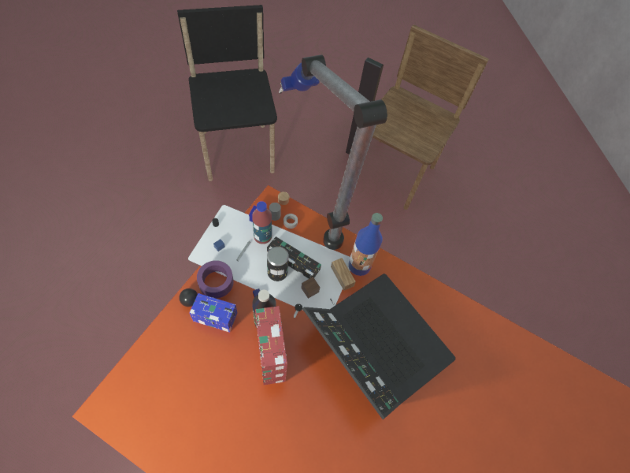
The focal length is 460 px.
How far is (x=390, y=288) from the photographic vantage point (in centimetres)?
148.1

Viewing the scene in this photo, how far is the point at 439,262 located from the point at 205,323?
1637mm

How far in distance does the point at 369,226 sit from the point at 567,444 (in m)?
0.832

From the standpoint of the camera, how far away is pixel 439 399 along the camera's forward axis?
133.2 centimetres

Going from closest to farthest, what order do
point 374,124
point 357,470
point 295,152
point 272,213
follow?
1. point 374,124
2. point 357,470
3. point 272,213
4. point 295,152

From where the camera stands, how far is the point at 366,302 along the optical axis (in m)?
1.449

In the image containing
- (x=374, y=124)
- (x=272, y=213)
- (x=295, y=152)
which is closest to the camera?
(x=374, y=124)

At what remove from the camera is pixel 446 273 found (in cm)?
259.8

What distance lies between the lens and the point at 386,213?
2770mm

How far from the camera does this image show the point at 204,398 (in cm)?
128.2

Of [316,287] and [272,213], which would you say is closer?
[316,287]

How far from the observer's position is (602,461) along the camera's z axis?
1283mm

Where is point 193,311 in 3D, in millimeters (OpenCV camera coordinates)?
(-352, 218, 1326)

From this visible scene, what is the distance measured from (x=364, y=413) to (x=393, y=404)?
0.330 feet

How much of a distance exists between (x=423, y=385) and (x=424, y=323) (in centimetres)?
19.1

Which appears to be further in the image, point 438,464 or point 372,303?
point 372,303

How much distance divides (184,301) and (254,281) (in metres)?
0.226

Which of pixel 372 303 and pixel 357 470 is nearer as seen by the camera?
pixel 357 470

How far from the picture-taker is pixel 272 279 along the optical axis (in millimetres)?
1464

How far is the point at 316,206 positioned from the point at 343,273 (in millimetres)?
1321

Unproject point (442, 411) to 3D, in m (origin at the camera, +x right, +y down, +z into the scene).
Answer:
(0.365, 0.501, 1.316)

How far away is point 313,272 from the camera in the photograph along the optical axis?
4.783 ft

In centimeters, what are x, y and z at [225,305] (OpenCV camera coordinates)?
(-26.2, 20.2, 134.3)
